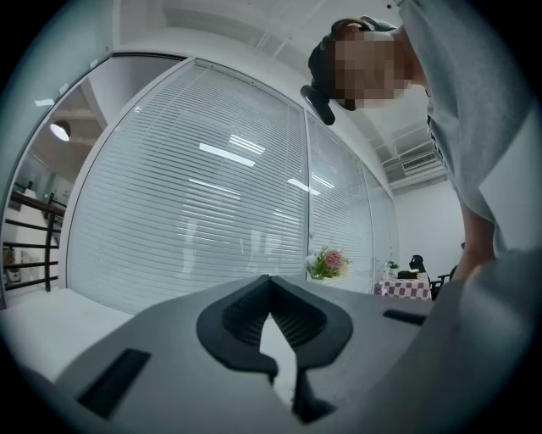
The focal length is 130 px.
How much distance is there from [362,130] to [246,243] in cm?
343.6

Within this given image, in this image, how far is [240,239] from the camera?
520 millimetres

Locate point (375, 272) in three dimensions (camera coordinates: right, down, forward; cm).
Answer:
(124.0, 68.0, 118.9)

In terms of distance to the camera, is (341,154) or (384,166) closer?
(341,154)

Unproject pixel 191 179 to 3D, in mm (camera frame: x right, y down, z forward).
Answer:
(-322, -147, 462)

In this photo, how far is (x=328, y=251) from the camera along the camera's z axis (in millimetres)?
479

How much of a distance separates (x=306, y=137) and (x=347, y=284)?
1215 millimetres

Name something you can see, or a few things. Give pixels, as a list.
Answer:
- window blinds (203, 195)

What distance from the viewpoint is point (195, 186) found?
1.527ft

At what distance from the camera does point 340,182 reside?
1046 millimetres

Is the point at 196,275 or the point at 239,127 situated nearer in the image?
the point at 196,275

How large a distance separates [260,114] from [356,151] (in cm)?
154.6

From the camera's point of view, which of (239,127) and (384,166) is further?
(384,166)

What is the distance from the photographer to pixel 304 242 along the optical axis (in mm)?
690

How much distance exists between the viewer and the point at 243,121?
65.4 cm

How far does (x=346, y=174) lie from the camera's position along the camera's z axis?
117.0 cm

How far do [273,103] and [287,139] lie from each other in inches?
15.40

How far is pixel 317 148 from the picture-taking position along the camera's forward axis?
968 mm
